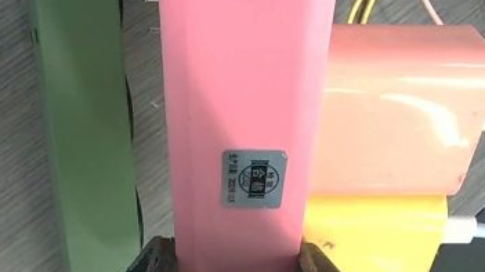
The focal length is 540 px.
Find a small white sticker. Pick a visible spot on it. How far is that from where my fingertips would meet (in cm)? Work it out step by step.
Where the fingertips would meet: at (236, 247), depth ≈ 14.9 cm
Small white sticker: at (252, 171), depth ≈ 11.2 cm
Forward = object depth - fingertip depth = 11.2 - 14.9 = -3.7 cm
Right of the fingertips ≈ 0.4 cm
Down from the fingertips ≈ -2.0 cm
Distance = √(forward² + right² + down²) = √((-3.7)² + 0.4² + (-2.0)²) = 4.2 cm
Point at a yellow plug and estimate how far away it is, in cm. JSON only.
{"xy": [383, 240], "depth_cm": 15.0}
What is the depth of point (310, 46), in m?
0.10
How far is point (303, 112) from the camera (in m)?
0.10
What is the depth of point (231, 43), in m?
0.09
